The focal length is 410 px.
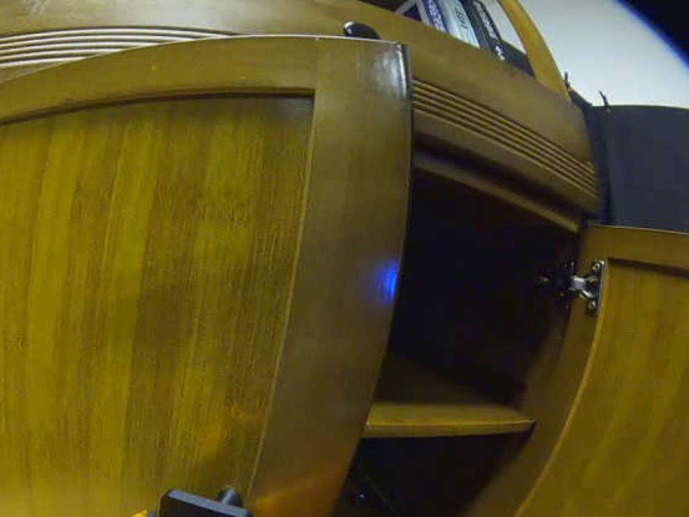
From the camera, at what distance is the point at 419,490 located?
457 mm

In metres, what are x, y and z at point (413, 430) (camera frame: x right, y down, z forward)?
(0.060, 0.140, 0.275)

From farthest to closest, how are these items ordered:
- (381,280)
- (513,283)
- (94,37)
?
1. (513,283)
2. (94,37)
3. (381,280)

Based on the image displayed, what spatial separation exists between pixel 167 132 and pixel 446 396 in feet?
1.169

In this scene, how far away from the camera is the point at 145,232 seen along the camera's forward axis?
0.419 ft

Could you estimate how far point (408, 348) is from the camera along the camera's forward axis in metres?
0.573

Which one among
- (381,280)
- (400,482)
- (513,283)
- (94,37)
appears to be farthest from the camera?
(400,482)

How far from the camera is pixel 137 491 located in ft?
0.402

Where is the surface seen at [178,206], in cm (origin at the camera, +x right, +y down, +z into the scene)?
(-5.5, -2.2, 12.8)

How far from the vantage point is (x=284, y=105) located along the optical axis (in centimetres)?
12.8

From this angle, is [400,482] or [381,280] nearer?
[381,280]

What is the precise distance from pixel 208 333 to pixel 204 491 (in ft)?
0.242

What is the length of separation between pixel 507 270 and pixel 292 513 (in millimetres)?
382

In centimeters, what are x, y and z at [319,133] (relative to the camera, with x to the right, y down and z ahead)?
(-0.5, -4.6, 12.5)

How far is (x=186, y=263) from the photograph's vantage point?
5.04 inches

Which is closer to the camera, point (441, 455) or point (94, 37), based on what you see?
point (94, 37)

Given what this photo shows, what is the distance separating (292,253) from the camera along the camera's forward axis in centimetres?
12.9

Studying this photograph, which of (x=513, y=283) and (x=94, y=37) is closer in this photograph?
(x=94, y=37)

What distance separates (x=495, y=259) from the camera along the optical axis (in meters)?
0.449

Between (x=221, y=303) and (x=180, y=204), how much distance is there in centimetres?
4.2

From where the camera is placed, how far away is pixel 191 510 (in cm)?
8.8

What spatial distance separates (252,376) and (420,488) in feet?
1.526
